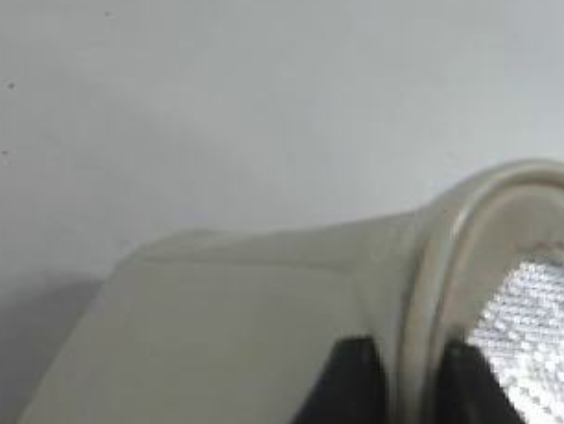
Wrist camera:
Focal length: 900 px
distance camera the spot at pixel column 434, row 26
13.1 in

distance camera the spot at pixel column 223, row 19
11.8 in

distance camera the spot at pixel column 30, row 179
10.4 in

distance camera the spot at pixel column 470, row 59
13.2 in

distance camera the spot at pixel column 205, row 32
11.6 in

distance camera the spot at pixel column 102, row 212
10.6 in

